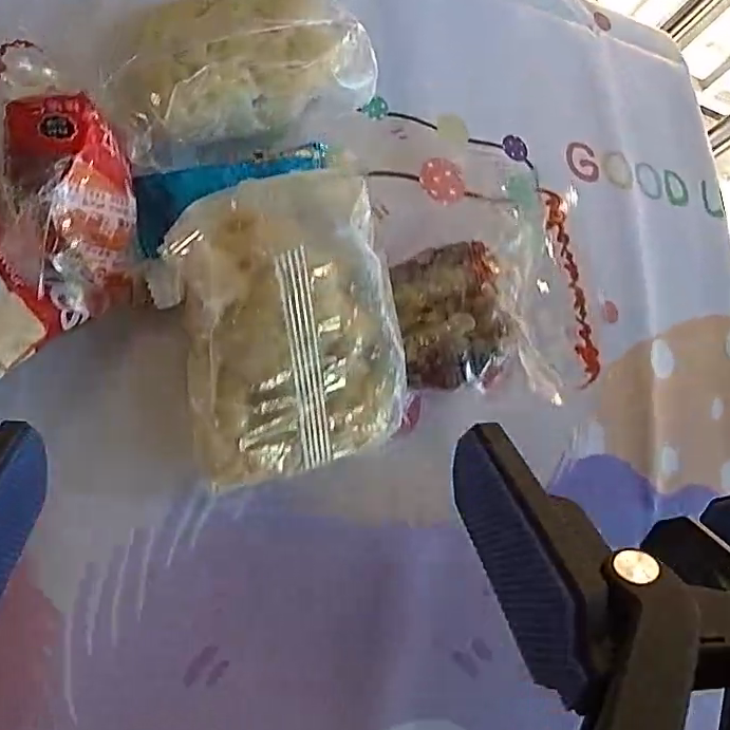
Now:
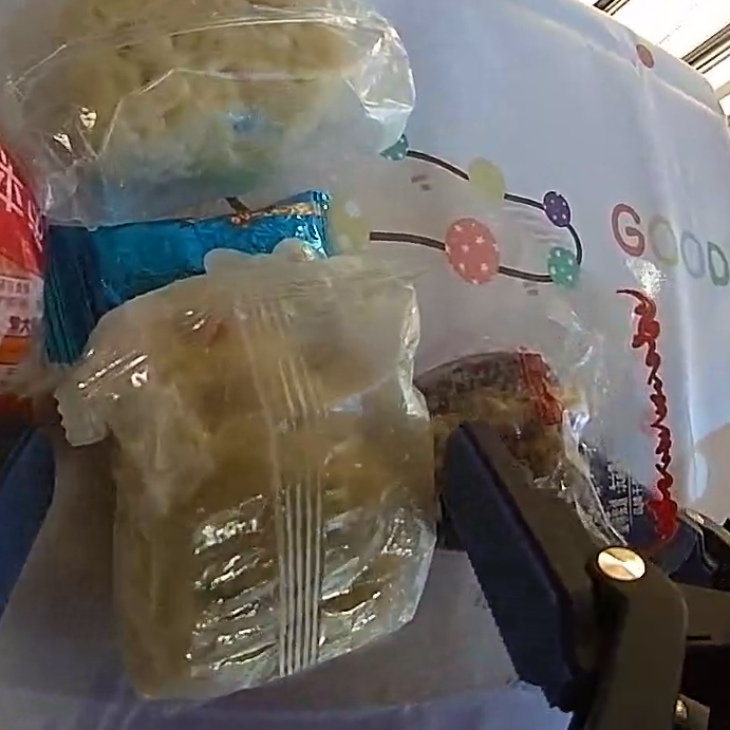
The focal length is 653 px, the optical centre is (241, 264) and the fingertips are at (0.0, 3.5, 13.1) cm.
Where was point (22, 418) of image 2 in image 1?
[124, 291]
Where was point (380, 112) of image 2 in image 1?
[351, 83]
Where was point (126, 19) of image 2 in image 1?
[174, 34]
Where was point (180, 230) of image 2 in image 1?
[222, 170]
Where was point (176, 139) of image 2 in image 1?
[214, 111]
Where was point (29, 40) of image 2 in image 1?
[110, 54]
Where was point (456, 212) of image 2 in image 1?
[428, 154]
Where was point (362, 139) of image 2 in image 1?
[343, 103]
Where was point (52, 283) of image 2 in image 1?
[140, 204]
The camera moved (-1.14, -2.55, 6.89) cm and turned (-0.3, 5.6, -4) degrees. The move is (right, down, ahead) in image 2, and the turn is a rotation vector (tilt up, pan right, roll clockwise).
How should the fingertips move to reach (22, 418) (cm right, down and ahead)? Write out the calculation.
In image 1: (124, 291)
Lens distortion: too large to triangulate
Depth by eye ≈ 11.5 cm
Right of the camera ≈ -4.1 cm
Down from the camera ≈ 2.9 cm
Offset = (right, down, depth) - fingertips = (-4.1, 2.9, 11.5) - (0.0, 3.5, 13.1) = (-4.1, -0.6, -1.6) cm
Between the fingers? maybe
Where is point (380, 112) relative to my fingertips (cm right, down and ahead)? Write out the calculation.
In image 1: (351, 83)
Lens distortion: small
Without the rotation = (351, 83) rotated by (0.3, -5.6, 4) degrees = (299, 87)
Parallax in x = 299 - 380 = -81 px
Pixels from centre = 299 - 241 = 58 px
Depth = (focal length × move right - pixels from centre × move ahead) / parallax = (653 × (-1.14) - 58 × 6.89) / (-81) = (-744.42 - 399.62) / (-81) = -1144.04 / (-81) = 14.1 cm
Right of the camera ≈ 3.1 cm
Down from the camera ≈ -3.4 cm
Offset = (right, down, depth) - fingertips = (3.1, -3.4, 14.1) - (0.0, 3.5, 13.1) = (3.1, -6.9, 1.0) cm
Between the fingers? no
